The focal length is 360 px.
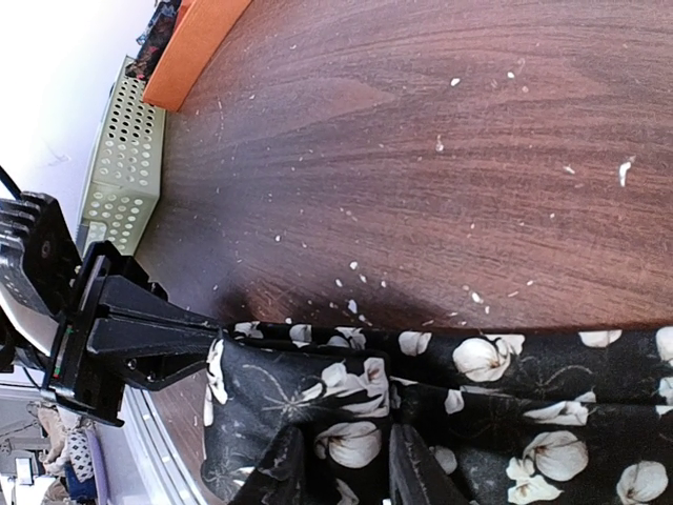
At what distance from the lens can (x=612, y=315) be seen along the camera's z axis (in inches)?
2.76

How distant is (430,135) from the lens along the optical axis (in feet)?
0.390

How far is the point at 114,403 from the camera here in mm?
167

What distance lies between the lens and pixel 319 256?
0.496 ft

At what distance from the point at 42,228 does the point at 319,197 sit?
0.120 m

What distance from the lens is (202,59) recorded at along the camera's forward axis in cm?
32.2

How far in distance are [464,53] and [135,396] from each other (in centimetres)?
44.8

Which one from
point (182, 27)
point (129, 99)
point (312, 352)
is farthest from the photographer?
point (129, 99)

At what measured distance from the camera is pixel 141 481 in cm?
32.0

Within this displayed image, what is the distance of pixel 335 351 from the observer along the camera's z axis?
9.7 cm

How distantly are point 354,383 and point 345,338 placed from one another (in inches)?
1.50

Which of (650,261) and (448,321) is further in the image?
(448,321)

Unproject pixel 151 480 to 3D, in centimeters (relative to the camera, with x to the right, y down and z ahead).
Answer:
(-20.3, 24.6, 29.0)

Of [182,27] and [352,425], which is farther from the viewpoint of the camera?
[182,27]

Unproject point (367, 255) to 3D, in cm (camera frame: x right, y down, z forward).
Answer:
(1.0, 0.2, 13.2)

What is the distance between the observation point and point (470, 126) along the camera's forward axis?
0.107 metres

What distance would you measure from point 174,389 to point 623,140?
1.050 ft

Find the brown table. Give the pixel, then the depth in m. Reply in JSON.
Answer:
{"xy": [421, 158], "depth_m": 0.120}
